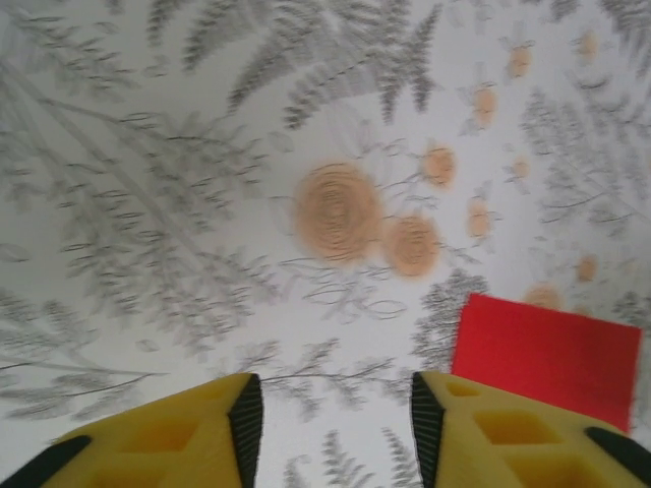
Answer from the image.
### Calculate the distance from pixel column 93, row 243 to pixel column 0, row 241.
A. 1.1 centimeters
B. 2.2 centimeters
B.

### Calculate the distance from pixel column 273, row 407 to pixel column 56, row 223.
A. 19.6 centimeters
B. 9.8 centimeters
B.

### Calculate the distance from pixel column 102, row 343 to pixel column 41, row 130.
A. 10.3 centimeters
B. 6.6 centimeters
B.

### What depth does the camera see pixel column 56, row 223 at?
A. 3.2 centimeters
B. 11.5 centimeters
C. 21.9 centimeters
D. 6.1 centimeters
B.

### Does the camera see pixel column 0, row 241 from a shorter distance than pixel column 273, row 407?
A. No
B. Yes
B.

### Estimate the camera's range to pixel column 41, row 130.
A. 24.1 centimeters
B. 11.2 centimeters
B.

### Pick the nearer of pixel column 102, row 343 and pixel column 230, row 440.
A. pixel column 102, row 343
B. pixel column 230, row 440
B.

